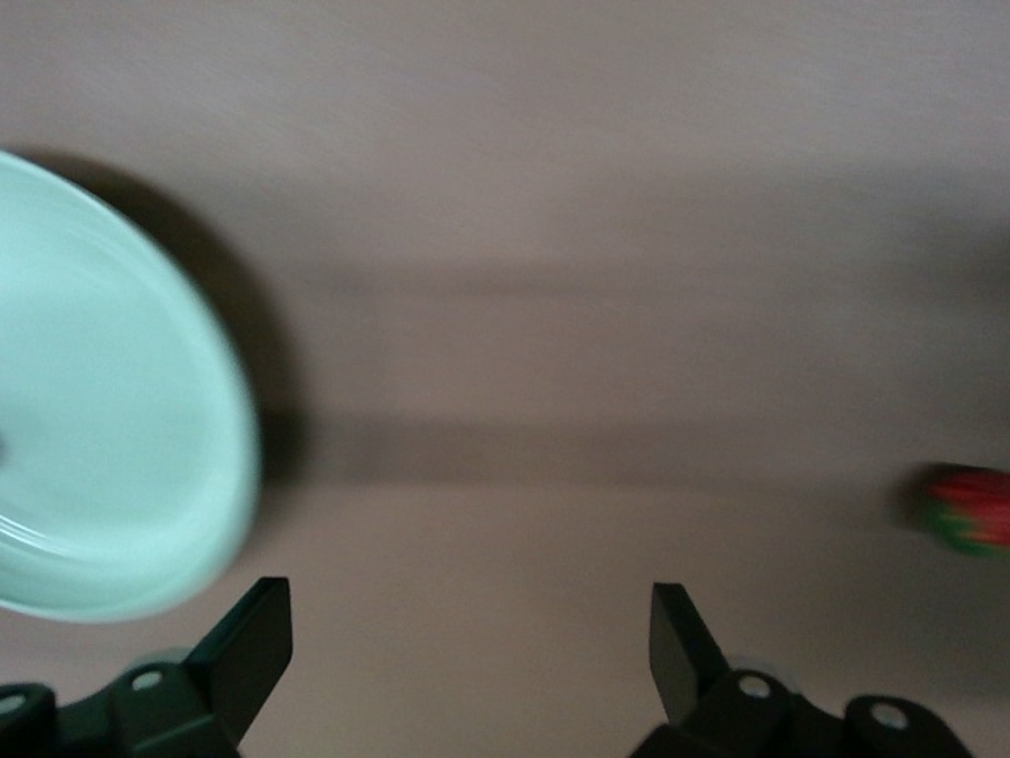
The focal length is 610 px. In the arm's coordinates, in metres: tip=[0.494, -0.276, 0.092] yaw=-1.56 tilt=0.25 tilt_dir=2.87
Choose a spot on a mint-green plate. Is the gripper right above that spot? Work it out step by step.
Mint-green plate: pixel (131, 458)
Where the gripper would land: (501, 459)
Gap right in the image ≈ -0.161 m
Gap up in the image ≈ 0.001 m
Image right, in the arm's axes = (cos(yaw), sin(yaw)) = (cos(-1.56), sin(-1.56)) = (0.011, -1.000)
Image up, in the arm's axes = (-sin(yaw), cos(yaw)) = (1.000, 0.011)
Move = gap right × image right + gap up × image up = -0.161 × (0.011, -1.000) + 0.001 × (1.000, 0.011) = (-0.001, 0.161) m
Target = tip + move = (0.494, -0.276) + (-0.001, 0.161) = (0.493, -0.115) m
Distance to move = √((-0.001)² + 0.161²) = 0.161 m
Lined up (within 0.02 m)? 0.161 ≥ 0.02, so no
